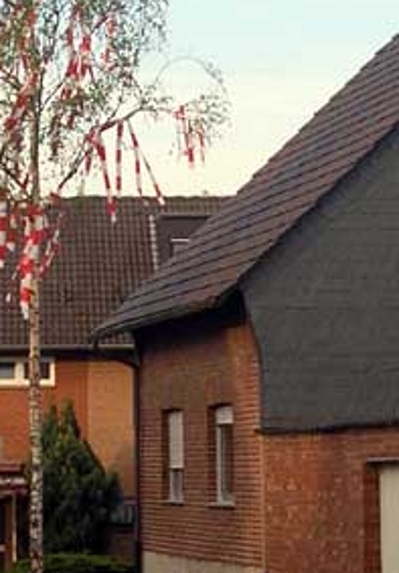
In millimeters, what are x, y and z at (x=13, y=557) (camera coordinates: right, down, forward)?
(-3883, 5653, 50949)

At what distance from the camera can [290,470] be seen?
30511 millimetres

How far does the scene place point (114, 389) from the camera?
5215cm

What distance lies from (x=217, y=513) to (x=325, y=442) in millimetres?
3864

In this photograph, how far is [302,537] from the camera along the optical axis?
99.0 ft

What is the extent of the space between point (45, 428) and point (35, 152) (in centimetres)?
1503

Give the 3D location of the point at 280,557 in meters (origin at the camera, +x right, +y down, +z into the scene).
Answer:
(1.00, 3.36, 30.40)

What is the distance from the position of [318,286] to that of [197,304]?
212 centimetres

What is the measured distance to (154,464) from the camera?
37811mm

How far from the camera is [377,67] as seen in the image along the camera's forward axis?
120ft

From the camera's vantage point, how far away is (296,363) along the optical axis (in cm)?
3082

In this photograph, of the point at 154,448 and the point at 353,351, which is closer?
the point at 353,351

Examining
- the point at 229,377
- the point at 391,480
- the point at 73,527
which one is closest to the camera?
the point at 391,480

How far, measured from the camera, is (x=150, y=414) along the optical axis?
3841cm

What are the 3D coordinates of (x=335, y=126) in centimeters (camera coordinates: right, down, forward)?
(193, -227, 3470)

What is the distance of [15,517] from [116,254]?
666 centimetres

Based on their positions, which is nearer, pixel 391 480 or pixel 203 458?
pixel 391 480

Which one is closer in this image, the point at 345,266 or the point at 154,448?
the point at 345,266

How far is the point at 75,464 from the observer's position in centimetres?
4598

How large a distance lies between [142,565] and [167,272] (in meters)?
4.78

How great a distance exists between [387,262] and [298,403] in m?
2.14

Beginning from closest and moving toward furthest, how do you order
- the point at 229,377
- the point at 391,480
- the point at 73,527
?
the point at 391,480, the point at 229,377, the point at 73,527

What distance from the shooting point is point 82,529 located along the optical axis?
4574cm
